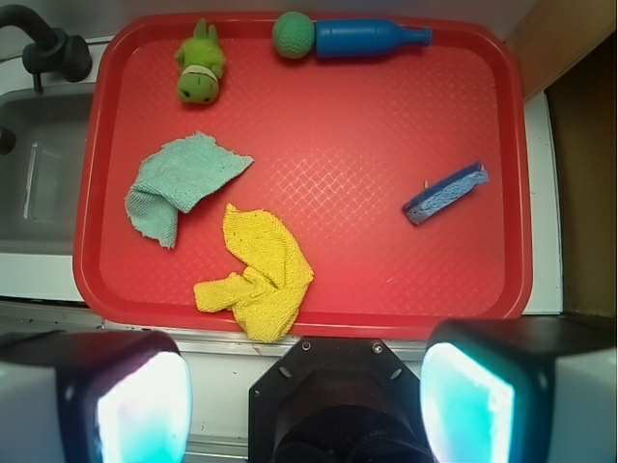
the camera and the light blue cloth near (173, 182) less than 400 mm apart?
Yes
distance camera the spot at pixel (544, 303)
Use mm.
~278 mm
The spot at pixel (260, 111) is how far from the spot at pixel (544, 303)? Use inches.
~12.5 in
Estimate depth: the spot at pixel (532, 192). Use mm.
~285 mm
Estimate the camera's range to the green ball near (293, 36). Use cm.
~27.6 cm
